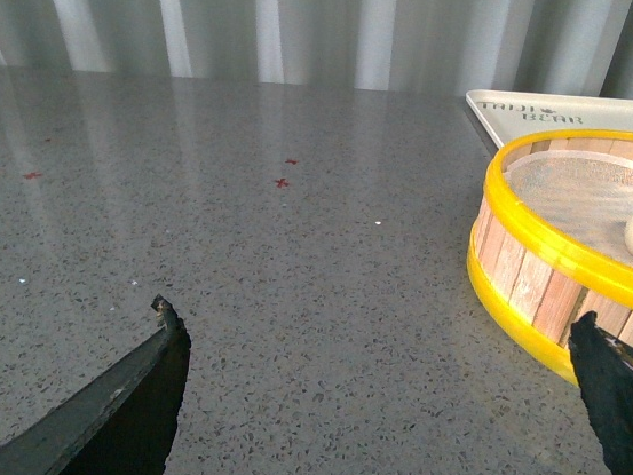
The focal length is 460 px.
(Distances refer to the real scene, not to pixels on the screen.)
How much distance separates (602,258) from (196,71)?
66.6cm

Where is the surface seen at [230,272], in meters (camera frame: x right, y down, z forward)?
(-0.055, 0.023, 0.296)

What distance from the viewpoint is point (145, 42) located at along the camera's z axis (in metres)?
0.716

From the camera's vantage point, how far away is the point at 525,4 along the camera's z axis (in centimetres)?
62.3

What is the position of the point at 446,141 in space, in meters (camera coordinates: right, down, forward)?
(0.148, -0.109, 0.512)

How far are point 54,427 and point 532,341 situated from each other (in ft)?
0.747

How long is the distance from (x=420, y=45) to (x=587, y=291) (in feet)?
1.858

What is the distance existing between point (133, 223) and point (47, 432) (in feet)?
0.976

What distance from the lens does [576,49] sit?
647mm

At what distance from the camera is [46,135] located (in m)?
0.493

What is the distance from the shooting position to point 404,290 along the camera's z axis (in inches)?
11.19

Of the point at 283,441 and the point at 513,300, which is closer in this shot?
the point at 283,441

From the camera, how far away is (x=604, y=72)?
670 millimetres

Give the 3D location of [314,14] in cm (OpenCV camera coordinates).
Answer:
(-0.3, -32.8, 67.1)

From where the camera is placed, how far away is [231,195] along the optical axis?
1.266 ft

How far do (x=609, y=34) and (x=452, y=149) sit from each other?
0.361 m

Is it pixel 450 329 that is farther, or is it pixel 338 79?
pixel 338 79

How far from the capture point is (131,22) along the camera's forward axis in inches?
27.70

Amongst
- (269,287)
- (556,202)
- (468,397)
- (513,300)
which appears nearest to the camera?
(468,397)

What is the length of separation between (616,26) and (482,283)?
585 mm

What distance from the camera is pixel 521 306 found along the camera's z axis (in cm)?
24.0

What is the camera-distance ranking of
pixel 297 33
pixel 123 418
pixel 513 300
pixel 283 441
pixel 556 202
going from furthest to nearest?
pixel 297 33 → pixel 556 202 → pixel 513 300 → pixel 283 441 → pixel 123 418

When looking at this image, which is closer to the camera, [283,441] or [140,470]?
[140,470]
